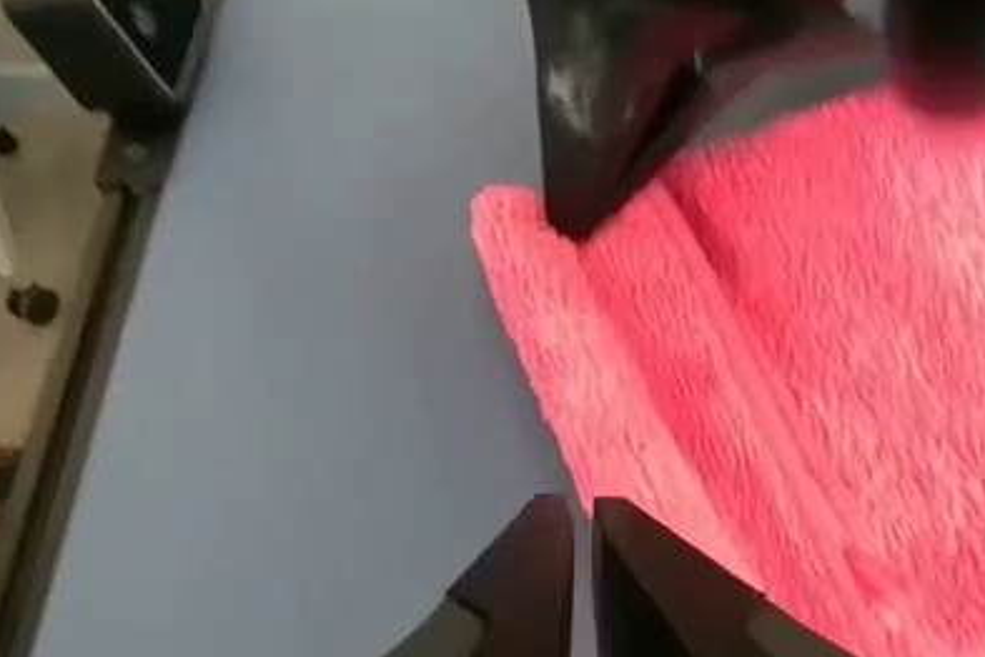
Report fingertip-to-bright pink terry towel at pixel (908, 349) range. 0.124 m
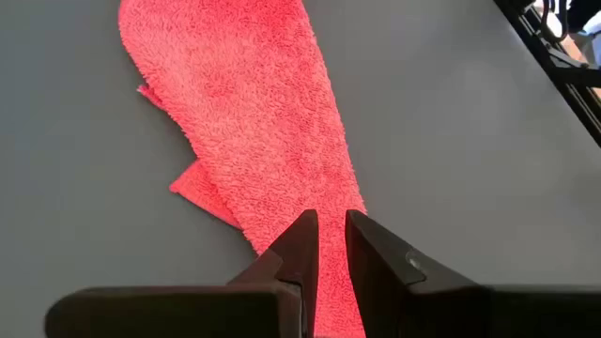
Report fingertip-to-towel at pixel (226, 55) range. 0.181 m
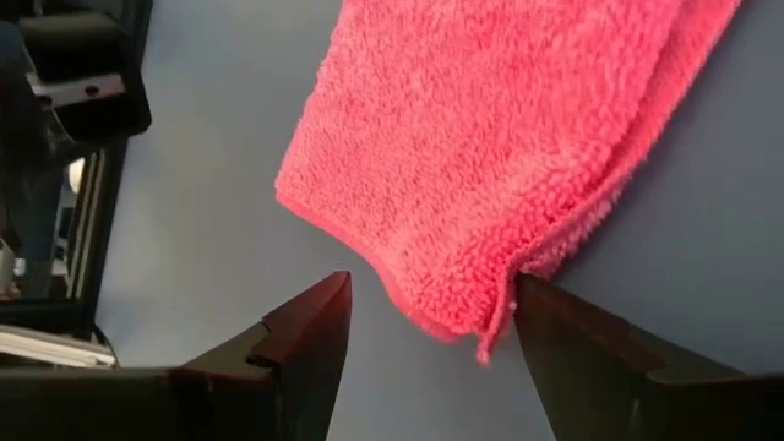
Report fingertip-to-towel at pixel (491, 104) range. 0.060 m
